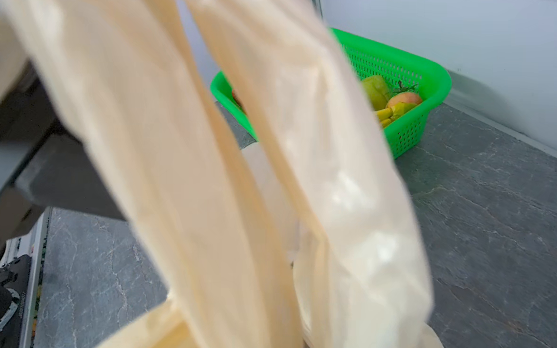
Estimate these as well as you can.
The z-distance from the camera to point 439,225 is 0.40 m.
Point 440,81 lies at roughly 0.43 m from the camera.
Of point 514,327 and point 98,307, the shallower in depth is point 514,327.
